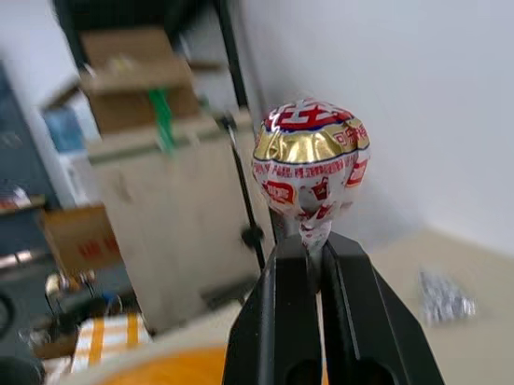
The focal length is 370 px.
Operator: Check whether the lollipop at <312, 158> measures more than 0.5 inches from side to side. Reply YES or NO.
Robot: YES.
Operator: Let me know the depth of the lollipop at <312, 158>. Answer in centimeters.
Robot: About 7.4 centimeters.
